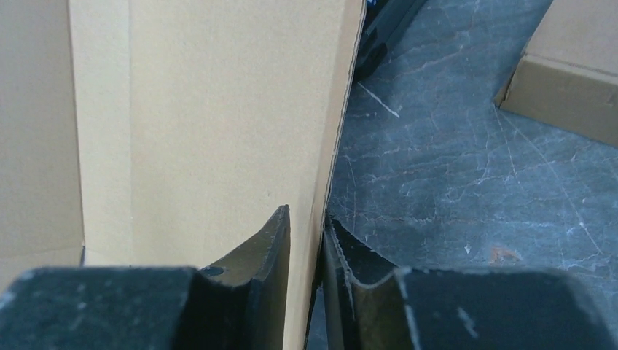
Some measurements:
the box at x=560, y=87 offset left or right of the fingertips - 16 cm to the right.
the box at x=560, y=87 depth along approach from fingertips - 9 cm.
